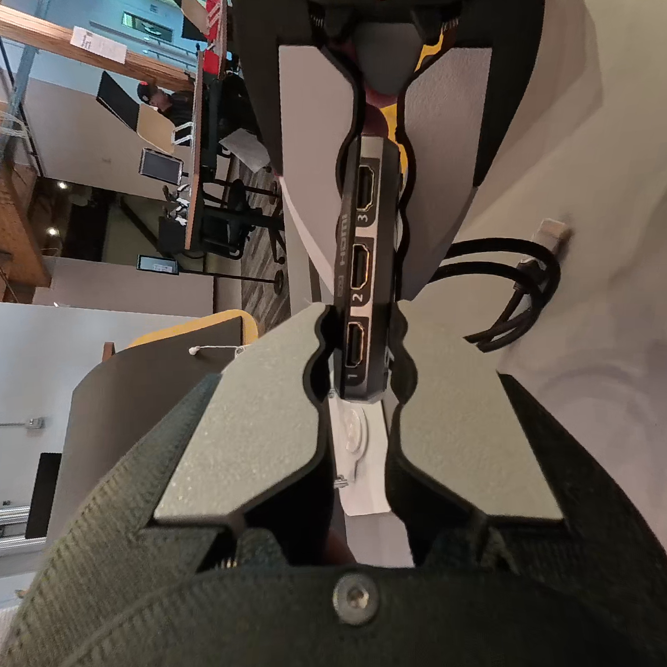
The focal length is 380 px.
**Question:** From the camera, how far is the dark HDMI switch located at <365, 257>?
(A) 3.0 cm (B) 6.2 cm (C) 12.6 cm
**Answer:** (C)

**Question:** What's the z-distance of the grey table located at <640, 325> from the camera?
(A) 34.4 cm (B) 21.9 cm
**Answer:** (B)

**Question:** Estimate the true distance between the dark HDMI switch located at <365, 257> and the grey table located at <640, 325>.
(A) 11.9 cm (B) 20.4 cm
**Answer:** (B)

**Question:** What depth does the camera see point <308, 1> at?
(A) 3.3 cm (B) 6.3 cm (C) 22.9 cm (D) 12.0 cm
**Answer:** (D)

**Question:** Is point <2, 330> or point <201, 129> the nearer one?
(A) point <201, 129> (B) point <2, 330>
**Answer:** (A)

**Question:** Need the camera-distance difference: point <7, 175> minus point <43, 403>.
(A) 153.5 cm (B) 101.6 cm
**Answer:** (B)

**Question:** between point <395, 97> and point <242, 321> which is further from camera
(A) point <242, 321> (B) point <395, 97>
**Answer:** (A)

